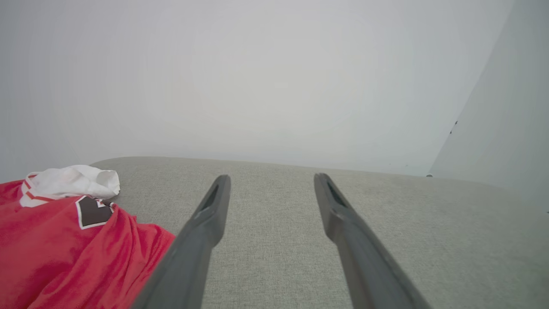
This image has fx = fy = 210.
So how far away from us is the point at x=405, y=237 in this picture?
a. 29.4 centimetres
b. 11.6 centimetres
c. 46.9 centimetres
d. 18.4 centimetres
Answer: a. 29.4 centimetres
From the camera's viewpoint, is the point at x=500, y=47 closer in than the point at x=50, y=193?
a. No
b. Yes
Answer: a. No
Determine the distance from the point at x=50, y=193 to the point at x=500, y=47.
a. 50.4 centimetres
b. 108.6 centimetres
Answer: b. 108.6 centimetres
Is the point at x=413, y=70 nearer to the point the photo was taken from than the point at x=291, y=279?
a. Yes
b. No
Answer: b. No
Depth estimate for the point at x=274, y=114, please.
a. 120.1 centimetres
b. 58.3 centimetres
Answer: b. 58.3 centimetres
